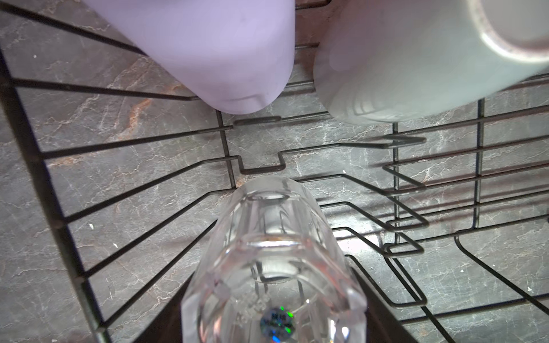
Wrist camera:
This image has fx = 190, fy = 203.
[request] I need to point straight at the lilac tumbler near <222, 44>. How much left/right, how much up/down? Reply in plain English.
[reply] Shift it 16 mm left and 94 mm up.
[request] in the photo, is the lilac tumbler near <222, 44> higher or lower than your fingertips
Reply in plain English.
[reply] The lilac tumbler near <222, 44> is higher in the photo.
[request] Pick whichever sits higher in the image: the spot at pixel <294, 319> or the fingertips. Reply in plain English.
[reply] In the image, the fingertips appear higher than the spot at pixel <294, 319>.
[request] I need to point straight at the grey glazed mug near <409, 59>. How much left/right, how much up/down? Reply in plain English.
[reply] Shift it 52 mm right and 90 mm up.
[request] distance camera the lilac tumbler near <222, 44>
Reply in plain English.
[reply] Roughly 62 mm from the viewpoint.
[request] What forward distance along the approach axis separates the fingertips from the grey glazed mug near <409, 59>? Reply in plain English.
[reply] The grey glazed mug near <409, 59>: 22 mm.
